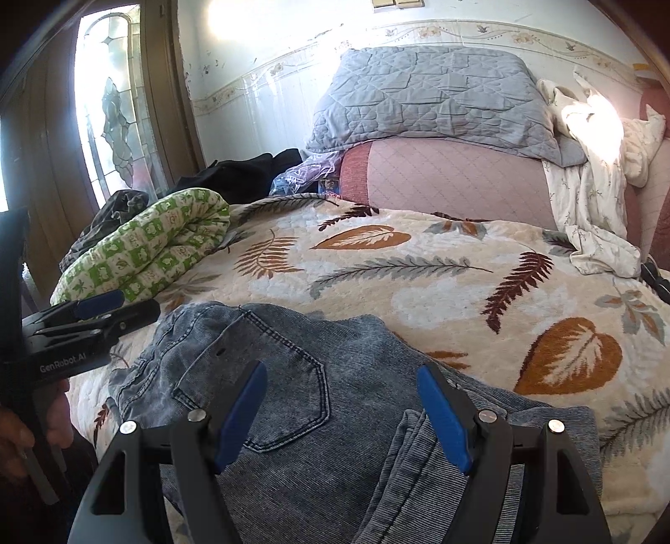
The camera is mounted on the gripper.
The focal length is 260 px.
Prompt: What distance is pixel (231, 247) from the camera at in inches? Tell me briefly.
Response: About 20.2 inches.

Prompt: What distance separates pixel (354, 439) from the camera in inches? Tell me briefly.
Response: About 6.3 inches from the camera.

Prompt: Distance from pixel (231, 247) to pixel (311, 135) in inches? Tell me briefly.
Response: About 14.0 inches.

Prompt: Can you tell how far pixel (311, 135) is from the camera in inches? Tell me briefly.
Response: Pixel (311, 135) sits about 22.6 inches away.

Prompt: From this vantage point, how far off is pixel (490, 208) in inches? Tell me briefly.
Response: About 17.3 inches.

Prompt: From pixel (251, 465), how far is pixel (324, 176) in inches? Tell me briefly.
Response: I'd say 26.1 inches.

Prompt: Pixel (324, 176): more than 30 inches from the lens or not? (Y/N)
Response: N

Prompt: Which is closer to the camera if you compare pixel (162, 263) and pixel (251, 465)? Tell me briefly.
Response: Pixel (251, 465) is closer.

